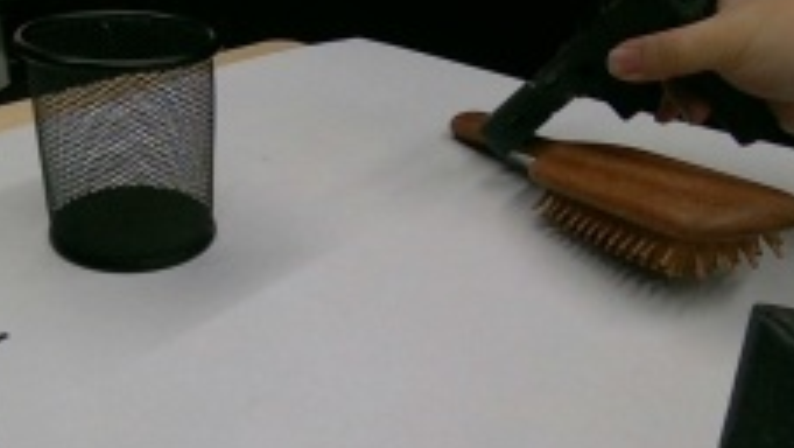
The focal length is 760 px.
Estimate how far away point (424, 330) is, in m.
0.334
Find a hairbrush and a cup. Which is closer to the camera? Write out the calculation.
Hairbrush: pixel (659, 201), depth ≈ 36.6 cm
Cup: pixel (124, 134), depth ≈ 32.1 cm
Comparison: 32.1 < 36.6
Answer: cup
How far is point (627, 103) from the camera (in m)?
0.414
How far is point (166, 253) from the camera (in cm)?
36.1
